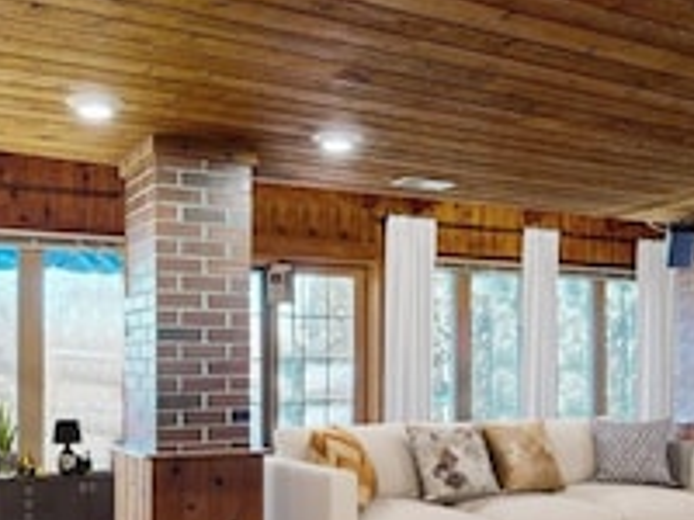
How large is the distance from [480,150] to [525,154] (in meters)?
0.24

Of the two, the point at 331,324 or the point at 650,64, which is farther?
the point at 331,324

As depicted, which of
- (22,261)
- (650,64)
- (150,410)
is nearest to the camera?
(650,64)

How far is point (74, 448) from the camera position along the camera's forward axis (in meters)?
6.03

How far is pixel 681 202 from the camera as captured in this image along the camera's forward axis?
6293 millimetres

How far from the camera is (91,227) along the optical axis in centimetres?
627

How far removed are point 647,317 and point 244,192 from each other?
187 inches

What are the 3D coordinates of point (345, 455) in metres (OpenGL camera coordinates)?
(-0.02, -1.01, -4.76)

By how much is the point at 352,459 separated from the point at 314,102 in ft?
6.27

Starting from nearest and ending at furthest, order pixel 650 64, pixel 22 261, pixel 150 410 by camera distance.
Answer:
pixel 650 64
pixel 150 410
pixel 22 261

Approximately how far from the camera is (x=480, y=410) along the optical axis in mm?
7477

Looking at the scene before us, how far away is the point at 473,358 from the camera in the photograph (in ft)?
24.7

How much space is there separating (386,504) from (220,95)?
230 centimetres

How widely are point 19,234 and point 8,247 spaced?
0.47 feet

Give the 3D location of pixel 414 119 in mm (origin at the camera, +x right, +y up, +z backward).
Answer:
(261, 562, -4078)

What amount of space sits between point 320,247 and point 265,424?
133 centimetres

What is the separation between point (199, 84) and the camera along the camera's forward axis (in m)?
3.46

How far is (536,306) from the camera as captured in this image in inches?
297

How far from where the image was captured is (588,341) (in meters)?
8.05

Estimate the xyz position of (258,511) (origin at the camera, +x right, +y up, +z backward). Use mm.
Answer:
(-402, -1124, -4114)

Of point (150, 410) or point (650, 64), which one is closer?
point (650, 64)

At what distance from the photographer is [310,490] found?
4366 mm
